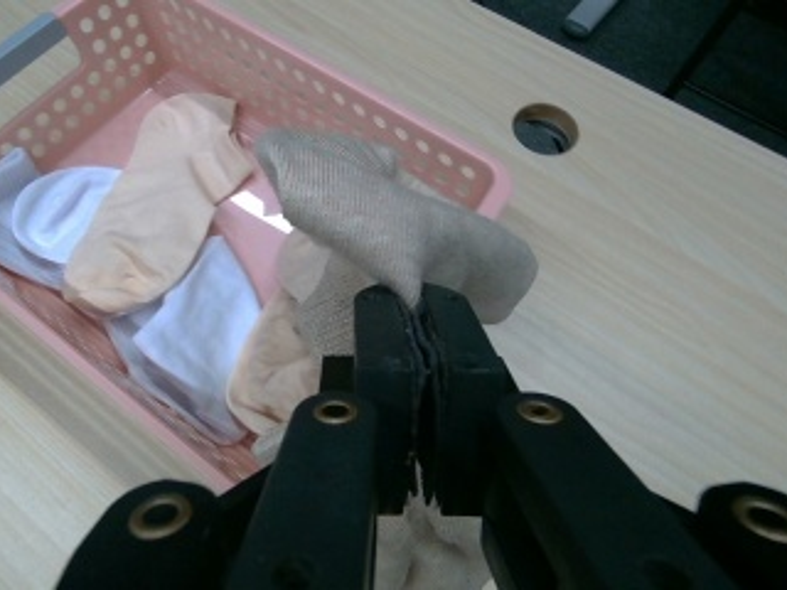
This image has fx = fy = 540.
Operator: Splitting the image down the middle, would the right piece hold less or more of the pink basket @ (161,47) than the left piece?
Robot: less
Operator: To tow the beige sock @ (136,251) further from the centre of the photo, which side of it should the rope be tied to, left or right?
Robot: left
